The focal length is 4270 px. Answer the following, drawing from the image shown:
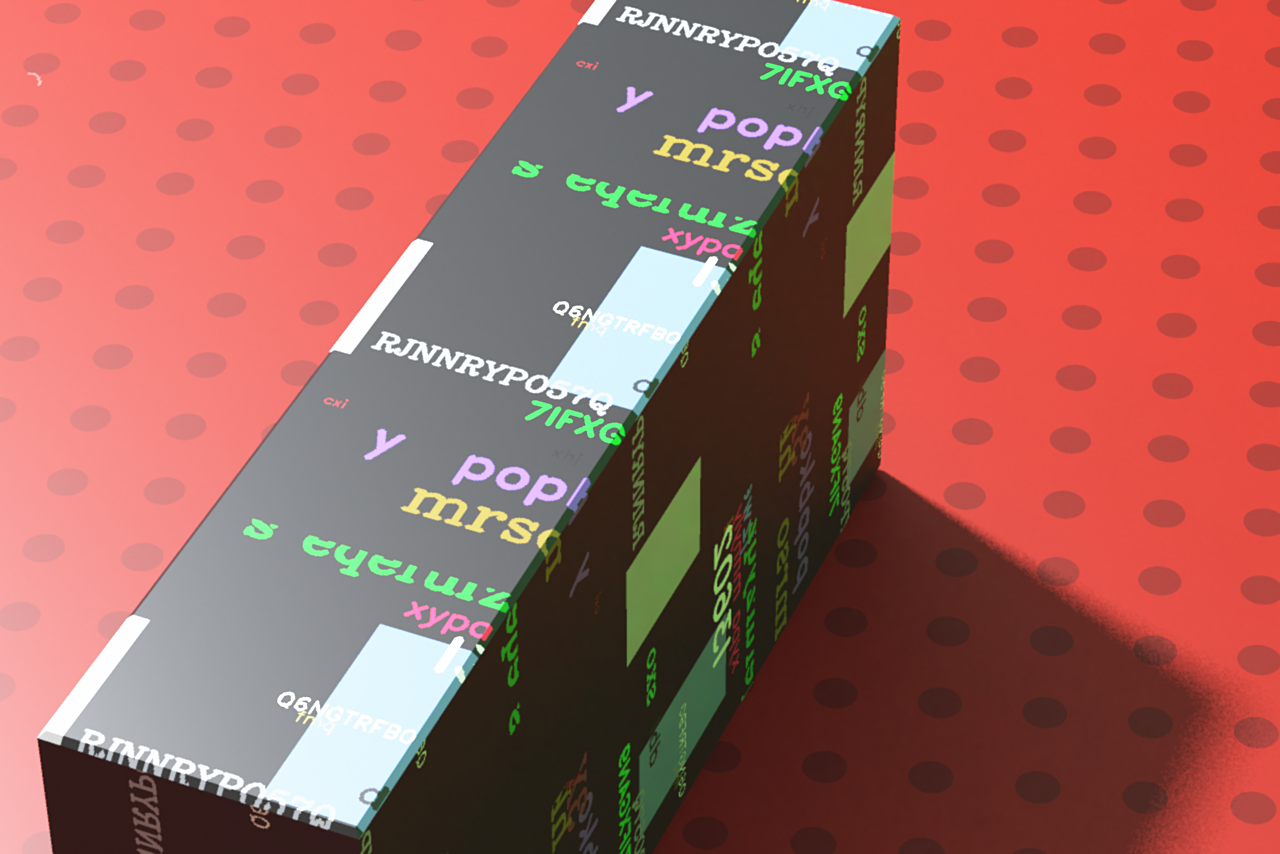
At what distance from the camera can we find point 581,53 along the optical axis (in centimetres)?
57.8

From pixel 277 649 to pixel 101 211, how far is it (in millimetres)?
211

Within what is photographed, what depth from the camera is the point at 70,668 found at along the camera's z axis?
607 mm

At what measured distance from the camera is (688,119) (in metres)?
0.567

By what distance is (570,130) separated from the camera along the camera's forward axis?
0.565 metres

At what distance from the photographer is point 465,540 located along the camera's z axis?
504 millimetres

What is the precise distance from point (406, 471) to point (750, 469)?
75 millimetres

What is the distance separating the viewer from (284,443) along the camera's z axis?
51.7 centimetres

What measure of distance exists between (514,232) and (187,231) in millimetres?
146

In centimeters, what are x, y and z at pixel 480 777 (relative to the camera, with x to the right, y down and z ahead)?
(-1.9, 4.1, 50.1)

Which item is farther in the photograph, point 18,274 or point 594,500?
point 18,274

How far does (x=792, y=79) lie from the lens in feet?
1.882

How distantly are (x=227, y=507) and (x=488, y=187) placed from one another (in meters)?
0.069

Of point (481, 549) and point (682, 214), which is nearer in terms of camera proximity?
point (481, 549)

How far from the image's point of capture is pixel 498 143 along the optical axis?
0.563 m

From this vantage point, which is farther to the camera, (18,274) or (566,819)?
(18,274)

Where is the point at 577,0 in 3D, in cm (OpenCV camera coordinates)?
(-1.1, -7.3, 73.2)

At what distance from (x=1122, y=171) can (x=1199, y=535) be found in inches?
3.48

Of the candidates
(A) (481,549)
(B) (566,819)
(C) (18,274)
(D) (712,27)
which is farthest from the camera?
(C) (18,274)

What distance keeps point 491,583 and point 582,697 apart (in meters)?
0.037

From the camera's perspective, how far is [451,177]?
694 mm

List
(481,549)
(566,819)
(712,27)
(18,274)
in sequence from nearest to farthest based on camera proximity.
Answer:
(481,549) < (566,819) < (712,27) < (18,274)

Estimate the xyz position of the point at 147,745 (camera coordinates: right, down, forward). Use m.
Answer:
(-0.055, 0.036, 0.478)
